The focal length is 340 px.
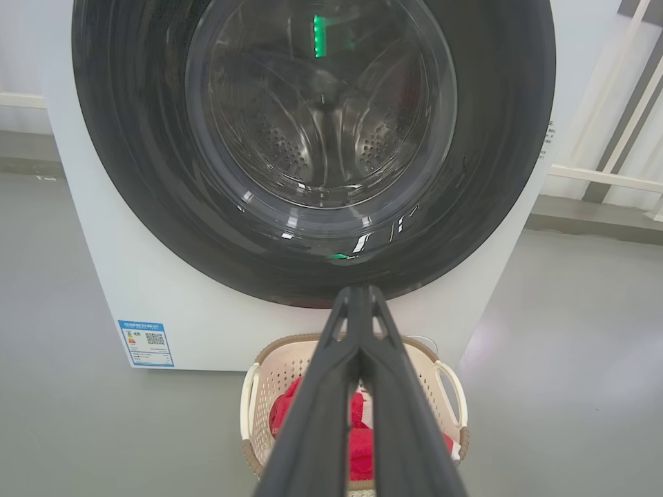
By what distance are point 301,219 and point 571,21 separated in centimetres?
38.2

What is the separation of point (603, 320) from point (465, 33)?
921mm

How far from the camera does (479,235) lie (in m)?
0.402

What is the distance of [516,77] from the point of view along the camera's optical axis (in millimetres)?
316

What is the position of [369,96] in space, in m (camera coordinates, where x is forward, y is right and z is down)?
(0.392, 0.046, -0.180)

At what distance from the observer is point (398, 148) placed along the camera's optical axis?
42.1 centimetres

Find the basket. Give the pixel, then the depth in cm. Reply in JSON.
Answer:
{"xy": [256, 393], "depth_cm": 45.9}

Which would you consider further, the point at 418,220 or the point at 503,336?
the point at 503,336

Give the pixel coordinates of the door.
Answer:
(318, 125)

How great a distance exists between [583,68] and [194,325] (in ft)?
2.026

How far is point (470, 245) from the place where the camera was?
41.0 centimetres

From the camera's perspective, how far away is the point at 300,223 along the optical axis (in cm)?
46.7

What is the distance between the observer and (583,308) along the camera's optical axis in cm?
89.6

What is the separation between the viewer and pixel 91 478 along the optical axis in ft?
1.537

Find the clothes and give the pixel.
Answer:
[282, 413]

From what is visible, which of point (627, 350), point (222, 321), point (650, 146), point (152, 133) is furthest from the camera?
point (650, 146)

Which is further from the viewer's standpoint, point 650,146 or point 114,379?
point 650,146

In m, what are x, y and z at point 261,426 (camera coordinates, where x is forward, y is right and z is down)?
(0.456, -0.091, 0.236)

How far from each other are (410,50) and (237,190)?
26.3cm

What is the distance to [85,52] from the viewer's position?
0.305m
